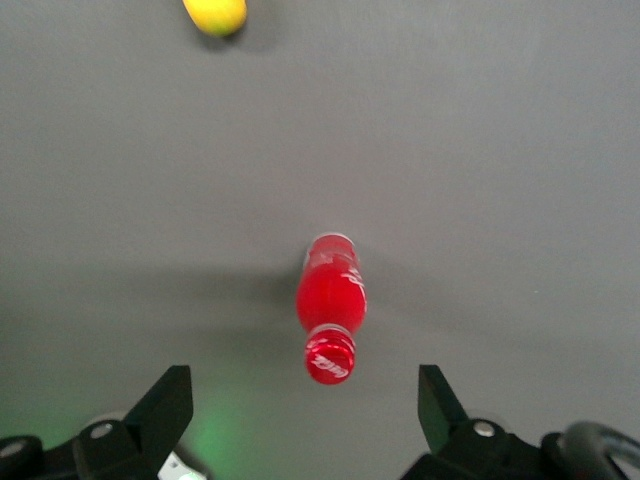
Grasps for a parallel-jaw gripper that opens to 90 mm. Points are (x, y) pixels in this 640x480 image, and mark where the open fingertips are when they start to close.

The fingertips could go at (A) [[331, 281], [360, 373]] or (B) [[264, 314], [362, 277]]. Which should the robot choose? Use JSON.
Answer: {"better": "A", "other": "slips"}

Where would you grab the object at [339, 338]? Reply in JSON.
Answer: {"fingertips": [[285, 335], [370, 333]]}

